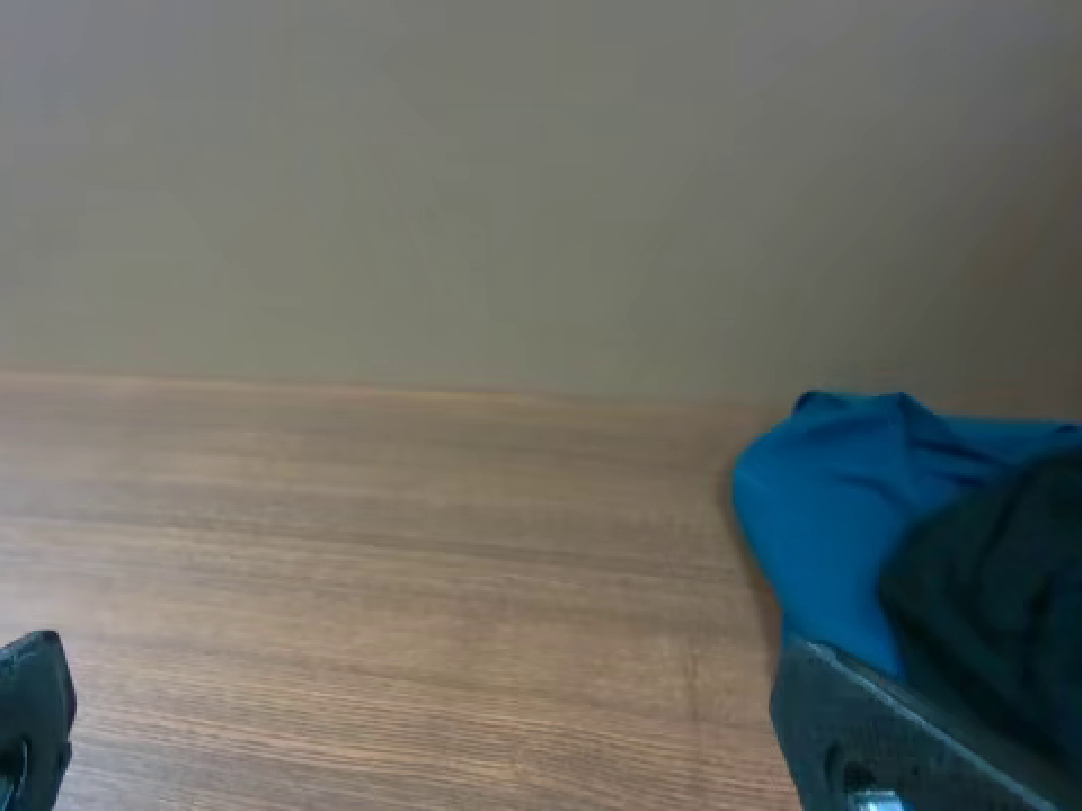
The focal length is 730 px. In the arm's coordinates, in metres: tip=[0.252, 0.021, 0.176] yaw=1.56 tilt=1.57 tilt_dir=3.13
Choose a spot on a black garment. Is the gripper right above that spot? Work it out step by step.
Black garment: pixel (1024, 577)
Going straight down, the gripper lands: below the picture
Offset right in the picture ~ 0.242 m
Offset up in the picture ~ 0.174 m
Picture right, in the arm's axes = (cos(yaw), sin(yaw)) = (cos(1.56), sin(1.56)) = (0.011, 1.000)
Picture up, in the arm's axes = (-sin(yaw), cos(yaw)) = (-1.000, 0.011)
Move = offset right * picture right + offset up * picture up = 0.242 * (0.011, 1.000) + 0.174 * (-1.000, 0.011) = (-0.171, 0.244) m
Target = tip + move = (0.252, 0.021) + (-0.171, 0.244) = (0.081, 0.265) m
Distance to move = sqrt((-0.171)**2 + 0.244**2) = 0.298 m
Lined up (within 0.02 m)? 0.298 >= 0.02, so no
